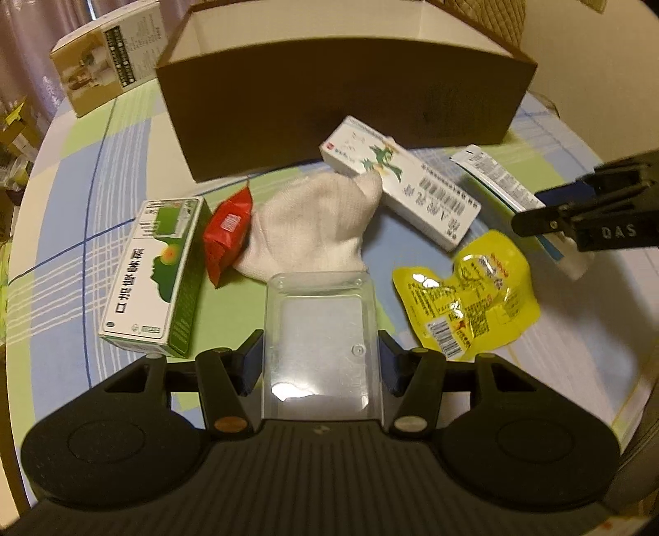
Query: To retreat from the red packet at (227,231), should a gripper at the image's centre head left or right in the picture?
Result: Right
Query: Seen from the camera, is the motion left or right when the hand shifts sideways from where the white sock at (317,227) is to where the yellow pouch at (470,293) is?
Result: Right
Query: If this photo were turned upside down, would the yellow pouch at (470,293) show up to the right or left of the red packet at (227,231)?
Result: Left
